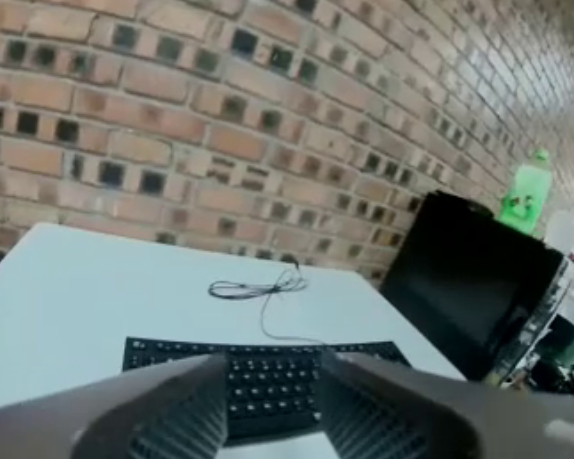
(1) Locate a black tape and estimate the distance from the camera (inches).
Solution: Not found
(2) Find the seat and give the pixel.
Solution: Not in this picture
(3) Do you have the keyboard in sight? Answer yes or no.
Solution: Yes
(4) Less than 7 in from the camera: is that where the point at (102, 242) is? Answer yes or no.
Solution: No
